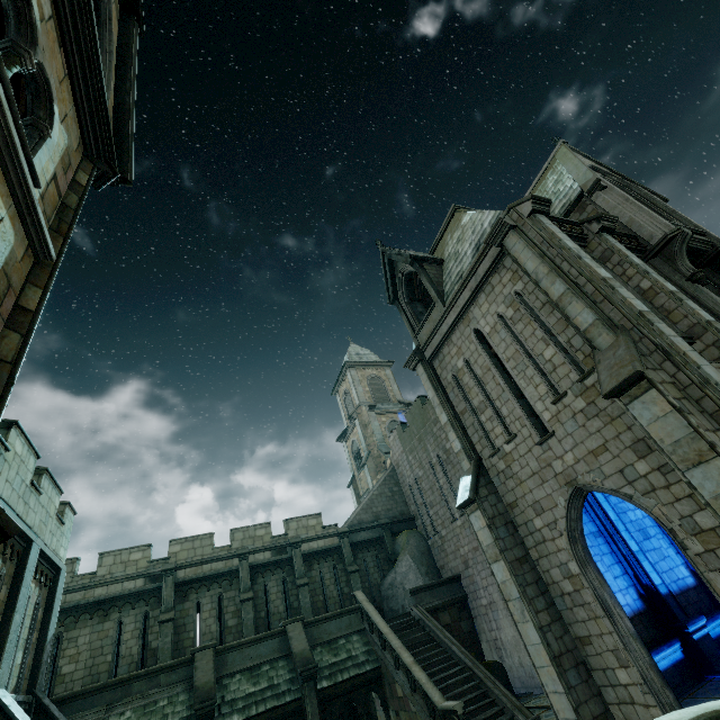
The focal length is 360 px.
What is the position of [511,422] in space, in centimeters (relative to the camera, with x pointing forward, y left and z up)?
(1201, -505, -208)

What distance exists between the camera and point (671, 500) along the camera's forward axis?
795 cm

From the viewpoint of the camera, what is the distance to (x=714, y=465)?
6.48 metres

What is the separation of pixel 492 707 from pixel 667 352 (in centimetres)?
1289

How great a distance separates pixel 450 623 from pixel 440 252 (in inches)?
723

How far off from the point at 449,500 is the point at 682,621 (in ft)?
34.6

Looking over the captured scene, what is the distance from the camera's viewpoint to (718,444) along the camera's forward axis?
6551 millimetres

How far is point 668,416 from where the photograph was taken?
23.3 ft

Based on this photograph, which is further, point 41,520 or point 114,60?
point 41,520

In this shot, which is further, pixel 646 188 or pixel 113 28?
pixel 646 188

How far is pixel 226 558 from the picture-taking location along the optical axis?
18.8 meters

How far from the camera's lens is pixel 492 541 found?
37.4ft

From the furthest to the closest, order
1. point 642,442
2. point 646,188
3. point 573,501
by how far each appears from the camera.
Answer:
point 646,188 > point 573,501 > point 642,442

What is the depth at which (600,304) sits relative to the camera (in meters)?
9.09

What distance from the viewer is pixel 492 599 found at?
16.8 metres

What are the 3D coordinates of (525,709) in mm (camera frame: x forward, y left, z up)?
(11773, -5427, -11424)

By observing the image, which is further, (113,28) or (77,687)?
(77,687)

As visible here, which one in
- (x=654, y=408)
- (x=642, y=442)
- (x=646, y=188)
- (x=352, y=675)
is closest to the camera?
(x=654, y=408)

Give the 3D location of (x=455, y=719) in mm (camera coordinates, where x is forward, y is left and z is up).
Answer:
(10539, -2783, -10523)

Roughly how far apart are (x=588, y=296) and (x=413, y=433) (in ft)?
52.6

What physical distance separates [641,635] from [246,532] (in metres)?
17.4

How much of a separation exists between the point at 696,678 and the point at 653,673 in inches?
130

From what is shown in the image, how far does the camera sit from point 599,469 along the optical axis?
369 inches
